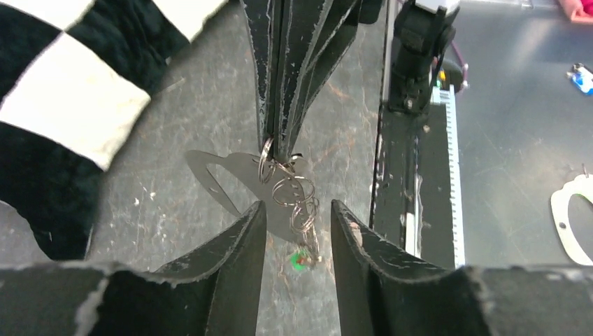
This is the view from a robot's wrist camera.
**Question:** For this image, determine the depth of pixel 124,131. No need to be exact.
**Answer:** 47 cm.

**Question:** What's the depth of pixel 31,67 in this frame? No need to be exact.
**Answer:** 38 cm.

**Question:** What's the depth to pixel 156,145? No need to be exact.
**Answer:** 50 cm.

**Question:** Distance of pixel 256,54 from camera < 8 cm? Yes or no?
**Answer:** No.

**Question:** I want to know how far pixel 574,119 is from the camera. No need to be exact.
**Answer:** 51 cm.

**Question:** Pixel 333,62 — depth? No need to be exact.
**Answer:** 15 cm.

